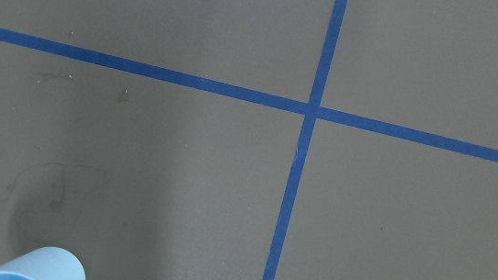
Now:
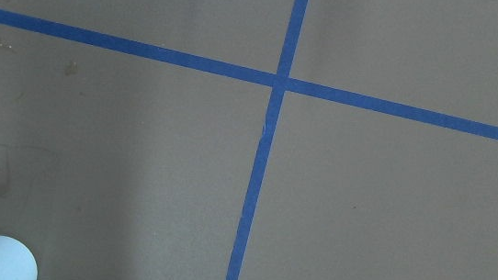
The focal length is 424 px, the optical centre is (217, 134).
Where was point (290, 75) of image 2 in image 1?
[321, 104]
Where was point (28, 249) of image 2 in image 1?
[77, 259]
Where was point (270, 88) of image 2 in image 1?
[303, 116]
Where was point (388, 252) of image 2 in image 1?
[414, 273]
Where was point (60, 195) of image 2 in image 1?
[108, 210]
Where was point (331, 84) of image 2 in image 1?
[359, 112]
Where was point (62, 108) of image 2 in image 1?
[114, 132]
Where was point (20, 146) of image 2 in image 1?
[75, 165]
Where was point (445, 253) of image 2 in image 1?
[469, 276]
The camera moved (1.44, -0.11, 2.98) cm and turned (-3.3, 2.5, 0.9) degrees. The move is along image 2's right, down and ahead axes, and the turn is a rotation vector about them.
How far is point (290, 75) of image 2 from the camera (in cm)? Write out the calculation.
Same point in image 1: (321, 104)
Lens distortion: small
Corrected for the turn = (321, 104) rotated by (3.3, -2.5, -0.9) degrees = (301, 78)
Disparity in x = 301 - 290 = 11 px
Pixels from centre = 301 - 217 = 84 px
Depth = (focal length * move right - pixels from centre * move ahead) / disparity = (424 * 1.44 - 84 * 2.98) / 11 = (610.56 - 250.32) / 11 = 360.24 / 11 = 32.7 cm
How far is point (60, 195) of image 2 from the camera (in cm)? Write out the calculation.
Same point in image 1: (108, 210)
Lens distortion: small
Corrected for the turn = (108, 210) rotated by (3.3, -2.5, -0.9) degrees = (90, 188)
Disparity in x = 90 - 60 = 30 px
Pixels from centre = 90 - 217 = -127 px
Depth = (focal length * move right - pixels from centre * move ahead) / disparity = (424 * 1.44 - (-127) * 2.98) / 30 = (610.56 - (-378.46)) / 30 = 989.02 / 30 = 33.0 cm
